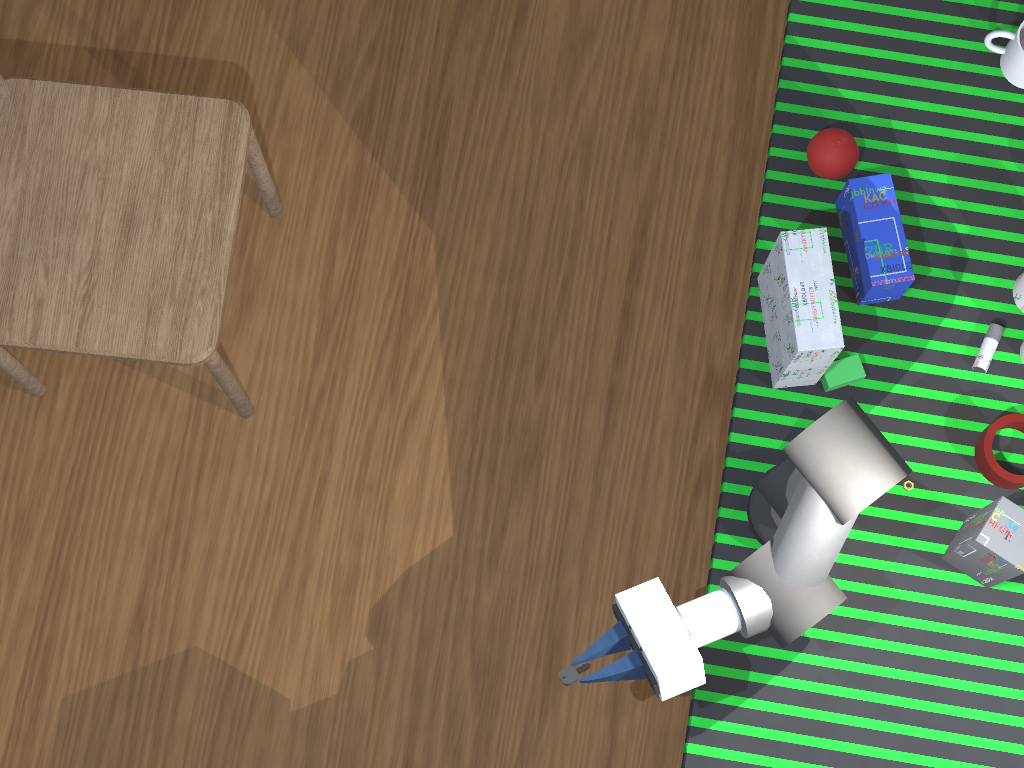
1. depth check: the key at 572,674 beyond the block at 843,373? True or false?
False
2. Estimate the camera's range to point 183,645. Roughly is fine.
Approximately 2.9 meters
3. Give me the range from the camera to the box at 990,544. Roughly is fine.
Approximately 2.2 meters
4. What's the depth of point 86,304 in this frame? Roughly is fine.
Approximately 2.6 meters
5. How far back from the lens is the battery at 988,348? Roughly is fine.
Approximately 2.4 meters
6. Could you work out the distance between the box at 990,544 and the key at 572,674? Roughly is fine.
Approximately 0.6 meters
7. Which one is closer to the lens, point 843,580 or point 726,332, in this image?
Point 843,580
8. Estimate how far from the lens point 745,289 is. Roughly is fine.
Approximately 3.1 meters
